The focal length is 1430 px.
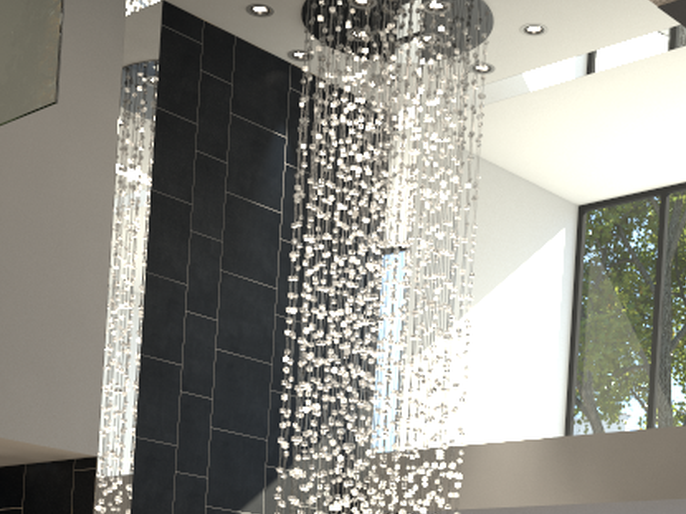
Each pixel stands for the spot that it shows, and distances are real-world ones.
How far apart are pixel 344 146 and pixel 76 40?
98.1 inches

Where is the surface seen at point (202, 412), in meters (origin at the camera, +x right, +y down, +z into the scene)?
(-0.99, 1.06, 10.11)

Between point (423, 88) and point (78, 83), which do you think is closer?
point (78, 83)

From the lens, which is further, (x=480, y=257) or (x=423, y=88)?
(x=480, y=257)

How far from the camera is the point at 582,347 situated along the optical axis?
13.4m

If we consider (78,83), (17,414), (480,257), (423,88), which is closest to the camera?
(17,414)

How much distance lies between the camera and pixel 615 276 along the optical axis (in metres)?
13.4

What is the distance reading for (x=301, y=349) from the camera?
9883 millimetres

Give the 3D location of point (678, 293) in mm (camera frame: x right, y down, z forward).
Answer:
(2923, 325, 12856)

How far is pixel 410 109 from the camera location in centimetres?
1199

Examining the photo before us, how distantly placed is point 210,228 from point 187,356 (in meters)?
0.93

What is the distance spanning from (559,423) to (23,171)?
5.87 m

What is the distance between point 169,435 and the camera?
986 cm

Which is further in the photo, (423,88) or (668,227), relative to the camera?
(668,227)

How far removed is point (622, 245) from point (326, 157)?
3.80 meters

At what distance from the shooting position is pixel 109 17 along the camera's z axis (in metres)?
10.1

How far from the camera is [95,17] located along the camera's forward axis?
395 inches

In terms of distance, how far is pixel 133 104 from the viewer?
1013 centimetres

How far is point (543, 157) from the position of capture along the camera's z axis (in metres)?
12.8

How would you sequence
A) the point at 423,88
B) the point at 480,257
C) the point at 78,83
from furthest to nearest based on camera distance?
the point at 480,257, the point at 423,88, the point at 78,83

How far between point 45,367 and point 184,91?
7.59 feet

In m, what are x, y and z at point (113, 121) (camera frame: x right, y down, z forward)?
(-1.51, -0.84, 9.98)

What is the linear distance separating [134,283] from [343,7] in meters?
2.32
